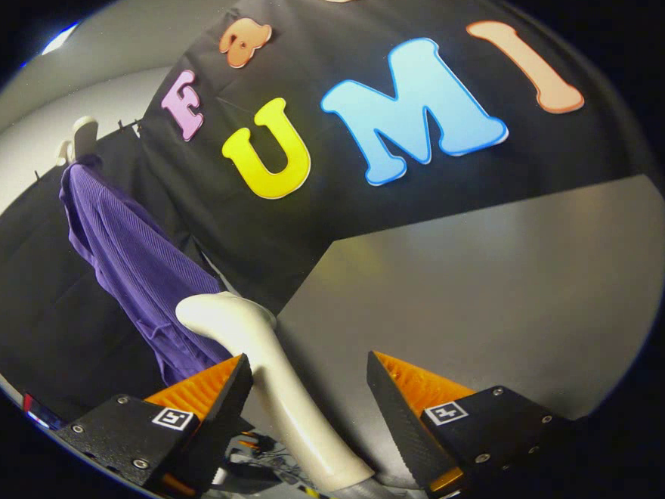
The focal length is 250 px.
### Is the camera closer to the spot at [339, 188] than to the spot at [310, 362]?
nope

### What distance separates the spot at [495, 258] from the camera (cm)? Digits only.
20.4

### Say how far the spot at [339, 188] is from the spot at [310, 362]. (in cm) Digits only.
51.3

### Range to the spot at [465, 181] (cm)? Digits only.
45.5

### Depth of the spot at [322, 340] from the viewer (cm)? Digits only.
23.5

